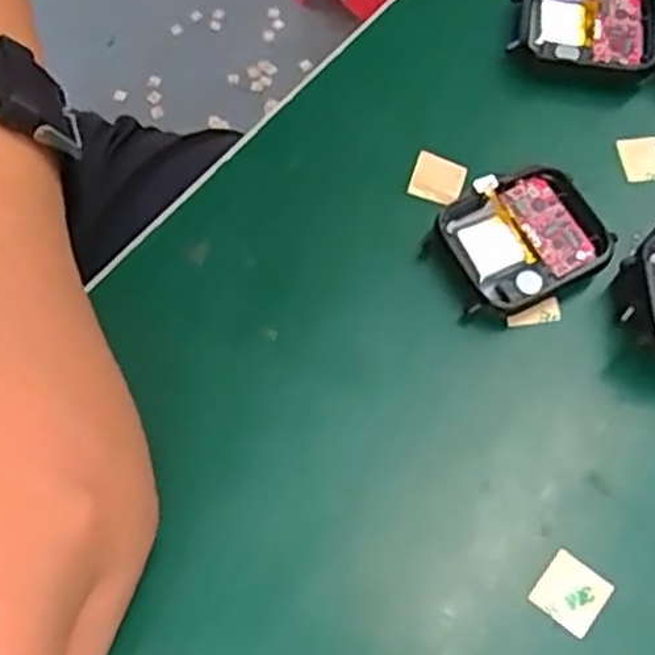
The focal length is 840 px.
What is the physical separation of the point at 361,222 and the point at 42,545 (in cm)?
13.6

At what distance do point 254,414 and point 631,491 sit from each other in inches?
3.95

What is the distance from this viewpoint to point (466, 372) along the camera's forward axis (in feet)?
0.752

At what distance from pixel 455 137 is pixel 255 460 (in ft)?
0.383

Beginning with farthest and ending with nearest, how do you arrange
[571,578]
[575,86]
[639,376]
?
[575,86]
[639,376]
[571,578]

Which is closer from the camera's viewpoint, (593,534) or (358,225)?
(593,534)

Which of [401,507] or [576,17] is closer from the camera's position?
[401,507]

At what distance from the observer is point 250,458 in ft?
0.720

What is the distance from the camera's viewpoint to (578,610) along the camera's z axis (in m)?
0.206

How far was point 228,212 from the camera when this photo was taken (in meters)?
0.249

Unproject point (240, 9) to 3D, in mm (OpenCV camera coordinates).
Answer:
(-123, -451, 1178)

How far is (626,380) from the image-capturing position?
9.02 inches

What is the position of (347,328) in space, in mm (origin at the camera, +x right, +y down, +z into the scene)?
(6, 0, 236)

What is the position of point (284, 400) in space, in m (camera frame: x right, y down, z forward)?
(-0.011, 0.019, 0.227)

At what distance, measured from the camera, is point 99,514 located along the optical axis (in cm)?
15.6

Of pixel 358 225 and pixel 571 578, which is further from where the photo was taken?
pixel 358 225

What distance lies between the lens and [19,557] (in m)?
0.146

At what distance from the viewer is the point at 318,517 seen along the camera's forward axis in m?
0.215

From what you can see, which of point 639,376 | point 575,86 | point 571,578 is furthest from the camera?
point 575,86

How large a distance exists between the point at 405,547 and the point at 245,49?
1055 mm

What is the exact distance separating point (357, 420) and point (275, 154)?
3.50 inches

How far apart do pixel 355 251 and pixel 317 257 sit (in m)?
0.011

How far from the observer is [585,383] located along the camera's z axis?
23.0 cm
